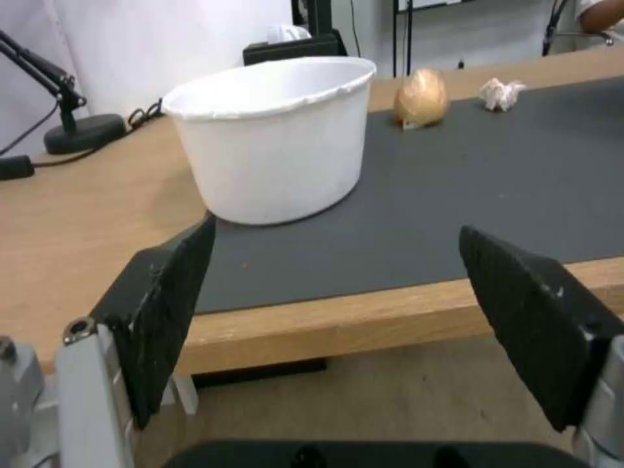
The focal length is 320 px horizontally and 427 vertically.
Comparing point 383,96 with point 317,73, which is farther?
point 383,96

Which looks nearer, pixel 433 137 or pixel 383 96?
pixel 433 137

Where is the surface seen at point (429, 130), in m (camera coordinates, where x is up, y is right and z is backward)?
(0.114, 0.173, -0.457)

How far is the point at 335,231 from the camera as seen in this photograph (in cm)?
28.5

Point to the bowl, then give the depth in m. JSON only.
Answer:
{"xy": [277, 139], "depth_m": 0.257}

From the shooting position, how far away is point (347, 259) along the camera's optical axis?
25.3cm

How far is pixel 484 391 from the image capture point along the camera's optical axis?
1.079 meters

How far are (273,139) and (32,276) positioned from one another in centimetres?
24.9

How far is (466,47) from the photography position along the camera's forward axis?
2.912 meters

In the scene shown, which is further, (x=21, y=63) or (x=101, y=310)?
(x=21, y=63)

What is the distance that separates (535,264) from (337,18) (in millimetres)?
3062

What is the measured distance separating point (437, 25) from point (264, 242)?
3150 millimetres

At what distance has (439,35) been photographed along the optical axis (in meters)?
2.865

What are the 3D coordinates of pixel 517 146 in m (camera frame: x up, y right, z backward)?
(0.080, 0.249, -0.376)

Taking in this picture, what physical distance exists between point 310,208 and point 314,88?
17.6cm

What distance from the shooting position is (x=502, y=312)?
0.323 feet

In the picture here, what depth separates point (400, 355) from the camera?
121.8 centimetres

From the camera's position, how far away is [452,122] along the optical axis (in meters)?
0.473
